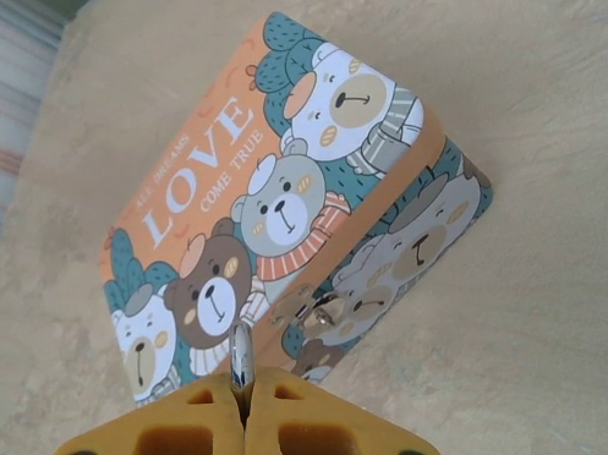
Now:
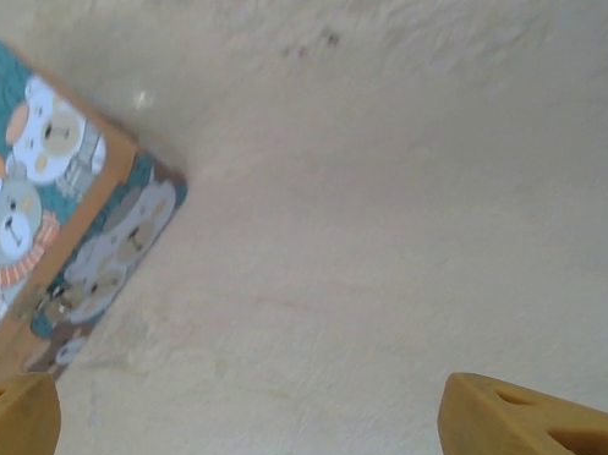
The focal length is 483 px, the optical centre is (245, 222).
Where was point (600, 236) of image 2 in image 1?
out of view
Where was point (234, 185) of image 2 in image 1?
[573, 190]
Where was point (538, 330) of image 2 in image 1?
out of view
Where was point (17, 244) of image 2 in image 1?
[289, 231]
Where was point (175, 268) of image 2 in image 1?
[468, 296]
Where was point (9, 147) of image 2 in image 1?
[287, 122]
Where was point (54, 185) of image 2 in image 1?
[344, 161]
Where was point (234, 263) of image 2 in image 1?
[571, 299]
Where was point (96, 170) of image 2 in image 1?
[407, 140]
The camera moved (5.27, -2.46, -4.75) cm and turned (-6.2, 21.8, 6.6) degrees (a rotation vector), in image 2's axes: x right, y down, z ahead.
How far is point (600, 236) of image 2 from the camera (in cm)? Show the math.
In image 1: out of view, so can't triangulate
Depth ≈ 18.9 cm
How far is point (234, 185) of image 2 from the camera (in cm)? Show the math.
In image 1: (573, 190)
Lens distortion: small
Without the rotation = (573, 190) rotated by (6.2, -21.8, -6.6) degrees = (347, 123)
Disparity in x = 347 - 234 = 113 px
Pixels from centre = 347 - 245 = 102 px
Depth = (focal length × move right - pixels from centre × move ahead) / disparity = (483 × 5.27 - 102 × (-4.75)) / 113 = (2545.41 - (-484.5)) / 113 = 3029.91 / 113 = 26.8 cm
